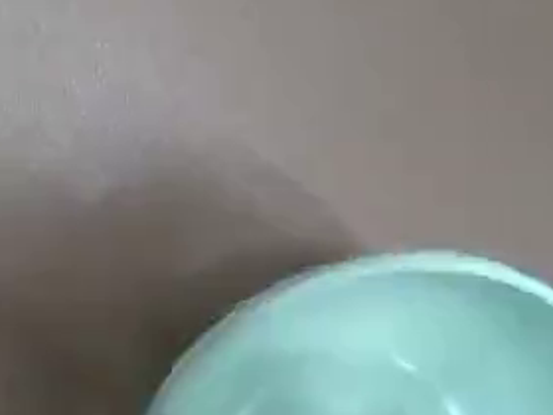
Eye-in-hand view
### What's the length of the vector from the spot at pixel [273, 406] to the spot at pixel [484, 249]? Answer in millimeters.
75

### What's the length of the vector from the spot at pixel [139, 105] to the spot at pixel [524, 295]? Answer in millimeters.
102

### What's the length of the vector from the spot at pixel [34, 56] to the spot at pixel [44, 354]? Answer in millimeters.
76

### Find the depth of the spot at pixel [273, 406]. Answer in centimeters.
18.8

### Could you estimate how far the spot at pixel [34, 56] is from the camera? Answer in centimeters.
18.8

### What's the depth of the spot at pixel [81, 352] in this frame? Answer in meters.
0.194

